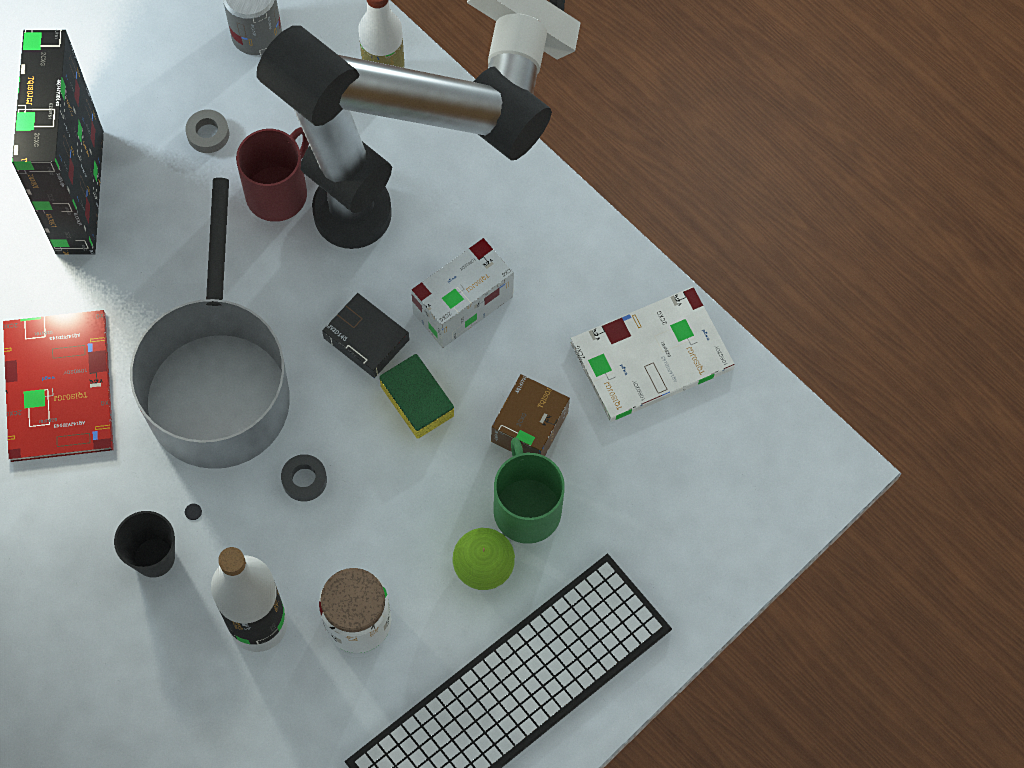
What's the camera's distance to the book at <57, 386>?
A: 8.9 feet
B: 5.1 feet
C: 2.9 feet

A

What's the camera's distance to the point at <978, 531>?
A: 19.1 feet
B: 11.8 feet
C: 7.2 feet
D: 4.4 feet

B

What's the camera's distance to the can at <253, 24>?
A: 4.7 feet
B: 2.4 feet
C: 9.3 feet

C

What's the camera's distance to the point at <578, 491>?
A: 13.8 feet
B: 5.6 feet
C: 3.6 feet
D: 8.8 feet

D

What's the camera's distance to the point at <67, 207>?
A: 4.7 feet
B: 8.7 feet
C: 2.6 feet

B

